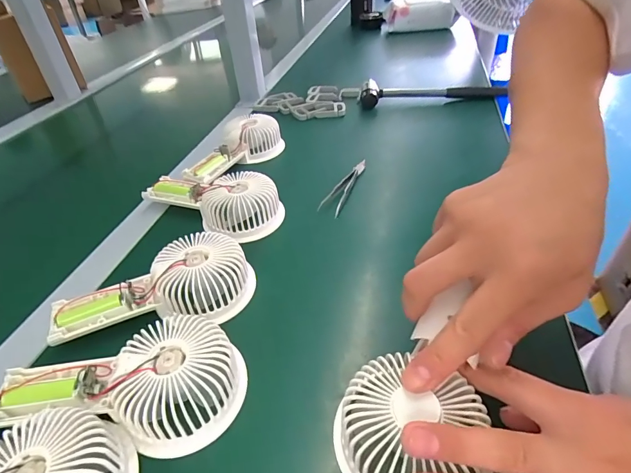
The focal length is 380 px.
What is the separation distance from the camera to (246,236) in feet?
1.273

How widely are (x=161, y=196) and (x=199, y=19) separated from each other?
1940 millimetres

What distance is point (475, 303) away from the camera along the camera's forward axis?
0.700 ft

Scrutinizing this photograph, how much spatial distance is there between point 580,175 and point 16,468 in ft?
1.152

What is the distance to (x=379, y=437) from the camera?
221mm

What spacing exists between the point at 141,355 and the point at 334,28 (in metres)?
1.247

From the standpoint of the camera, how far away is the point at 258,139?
0.518m

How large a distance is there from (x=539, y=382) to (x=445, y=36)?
3.499 feet

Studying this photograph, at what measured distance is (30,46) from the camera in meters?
0.789

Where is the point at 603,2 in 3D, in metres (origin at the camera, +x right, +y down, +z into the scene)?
(0.211, -0.173, 0.293)

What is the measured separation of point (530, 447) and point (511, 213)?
116 mm

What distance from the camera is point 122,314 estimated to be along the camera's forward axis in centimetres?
30.3

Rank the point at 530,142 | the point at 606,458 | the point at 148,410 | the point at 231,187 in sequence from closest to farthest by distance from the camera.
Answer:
the point at 606,458
the point at 148,410
the point at 530,142
the point at 231,187

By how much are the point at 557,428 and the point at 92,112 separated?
1.000 m

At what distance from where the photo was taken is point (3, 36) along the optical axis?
0.758 meters

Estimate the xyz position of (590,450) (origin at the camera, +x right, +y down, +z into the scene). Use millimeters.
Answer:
(131, 103, 197)

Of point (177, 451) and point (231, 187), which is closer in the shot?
point (177, 451)

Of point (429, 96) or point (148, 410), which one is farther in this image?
point (429, 96)

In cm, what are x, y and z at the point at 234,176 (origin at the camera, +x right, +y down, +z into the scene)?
(-9.0, -6.7, 41.6)

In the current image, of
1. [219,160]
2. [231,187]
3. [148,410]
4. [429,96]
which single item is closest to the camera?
[148,410]

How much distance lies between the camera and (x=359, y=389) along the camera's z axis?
0.822 feet

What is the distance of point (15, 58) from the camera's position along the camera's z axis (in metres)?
0.818
